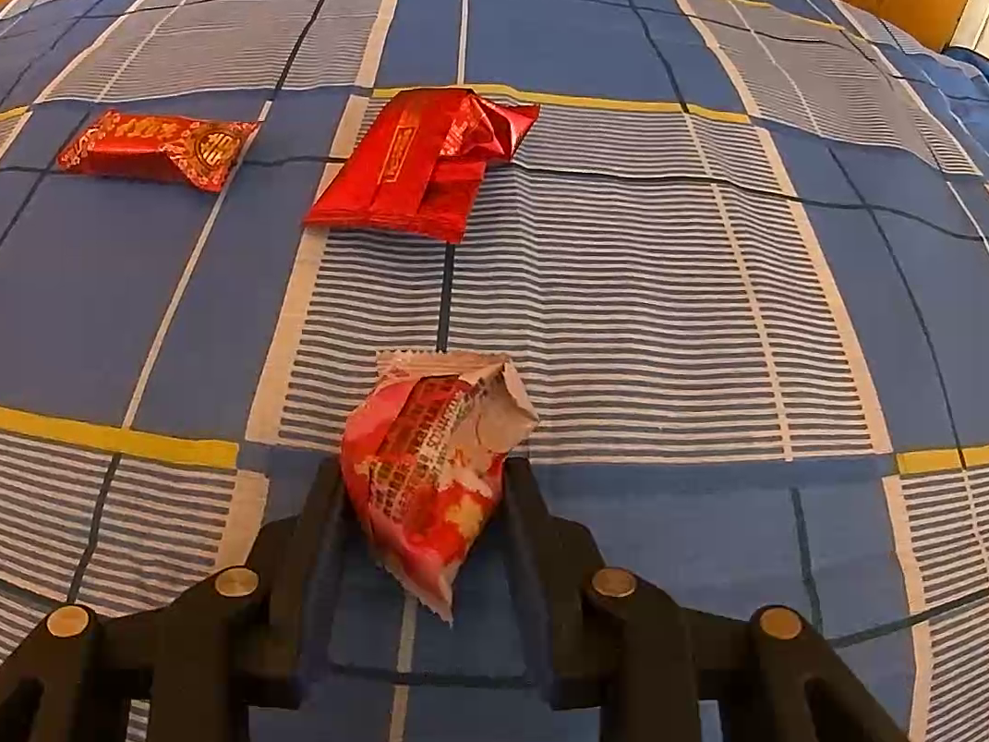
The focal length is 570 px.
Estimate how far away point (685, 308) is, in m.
0.15
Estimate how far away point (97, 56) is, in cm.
25.5
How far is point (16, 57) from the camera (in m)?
0.27
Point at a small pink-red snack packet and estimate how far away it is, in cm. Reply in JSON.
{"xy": [427, 443], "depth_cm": 10.0}
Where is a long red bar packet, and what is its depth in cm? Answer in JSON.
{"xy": [416, 168], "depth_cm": 16.5}
